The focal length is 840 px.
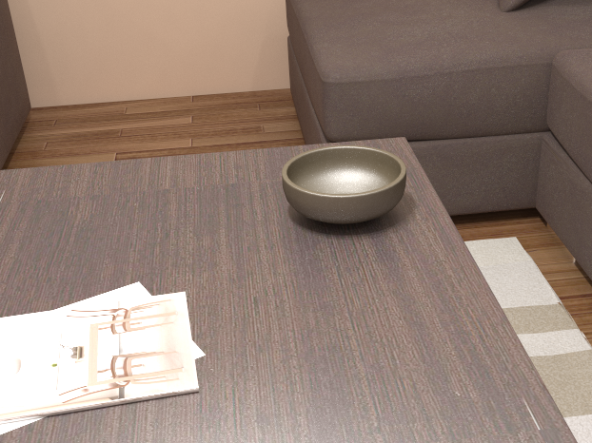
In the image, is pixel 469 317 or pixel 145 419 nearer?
pixel 145 419

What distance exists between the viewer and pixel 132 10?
3.67 metres

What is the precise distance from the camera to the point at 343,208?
1.40 m

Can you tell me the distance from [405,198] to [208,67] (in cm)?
241

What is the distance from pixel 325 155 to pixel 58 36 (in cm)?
245

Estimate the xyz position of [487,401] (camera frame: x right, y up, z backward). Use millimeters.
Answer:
(240, -226, -1037)

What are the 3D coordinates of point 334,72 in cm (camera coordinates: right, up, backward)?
(11, 41, -236)

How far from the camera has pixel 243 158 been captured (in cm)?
176

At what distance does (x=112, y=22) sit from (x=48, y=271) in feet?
8.20

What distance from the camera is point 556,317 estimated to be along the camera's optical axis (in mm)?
2158

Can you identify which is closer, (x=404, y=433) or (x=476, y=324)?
(x=404, y=433)

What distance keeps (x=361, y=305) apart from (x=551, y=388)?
33.7 inches

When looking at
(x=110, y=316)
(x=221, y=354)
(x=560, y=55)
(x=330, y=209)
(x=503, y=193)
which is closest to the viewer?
(x=221, y=354)

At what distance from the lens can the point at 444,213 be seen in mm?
1498

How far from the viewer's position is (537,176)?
2545 millimetres

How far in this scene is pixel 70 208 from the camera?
1.59 metres

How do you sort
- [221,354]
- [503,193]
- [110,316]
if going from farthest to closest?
1. [503,193]
2. [110,316]
3. [221,354]

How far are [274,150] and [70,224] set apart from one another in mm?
468

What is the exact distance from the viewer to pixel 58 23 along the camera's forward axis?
3662 mm

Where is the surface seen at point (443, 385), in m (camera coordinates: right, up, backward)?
(0.19, -0.21, -1.07)

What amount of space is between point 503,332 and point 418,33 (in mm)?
1511

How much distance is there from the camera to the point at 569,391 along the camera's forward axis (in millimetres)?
1886

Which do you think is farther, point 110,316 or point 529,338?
point 529,338
